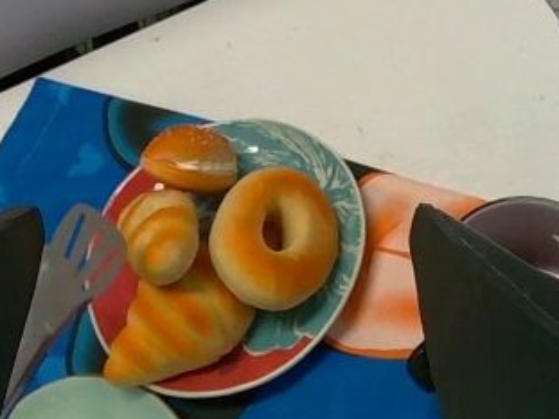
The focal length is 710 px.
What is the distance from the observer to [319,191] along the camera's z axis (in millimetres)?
479

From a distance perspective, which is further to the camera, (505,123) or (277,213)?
(505,123)

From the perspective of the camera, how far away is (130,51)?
67.4cm

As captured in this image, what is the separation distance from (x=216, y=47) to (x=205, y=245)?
23.9 centimetres

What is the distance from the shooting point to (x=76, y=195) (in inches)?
23.78

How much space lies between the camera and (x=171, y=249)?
0.434 meters

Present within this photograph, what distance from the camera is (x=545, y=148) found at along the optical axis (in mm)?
490

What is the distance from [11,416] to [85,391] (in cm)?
6.1

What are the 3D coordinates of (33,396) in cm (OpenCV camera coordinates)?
(-17.7, 13.4, 51.0)

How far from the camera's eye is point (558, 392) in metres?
0.085

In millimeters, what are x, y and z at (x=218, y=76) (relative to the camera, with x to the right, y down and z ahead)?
(-55, -119, 621)

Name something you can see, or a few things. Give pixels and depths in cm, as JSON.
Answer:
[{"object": "round bun", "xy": [189, 155], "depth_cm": 48.9}, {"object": "doughnut", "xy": [277, 236], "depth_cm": 46.2}, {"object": "striped roll", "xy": [160, 236], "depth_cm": 44.3}, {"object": "bread", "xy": [173, 326], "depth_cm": 45.1}, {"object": "red-rimmed plate", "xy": [347, 227], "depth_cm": 48.6}]

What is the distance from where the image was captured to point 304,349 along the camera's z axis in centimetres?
45.2

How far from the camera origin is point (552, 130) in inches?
19.49

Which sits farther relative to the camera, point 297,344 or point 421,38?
point 421,38

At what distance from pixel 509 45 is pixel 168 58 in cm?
30.5

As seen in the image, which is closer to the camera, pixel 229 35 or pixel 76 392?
pixel 76 392

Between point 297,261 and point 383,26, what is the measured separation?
248 mm
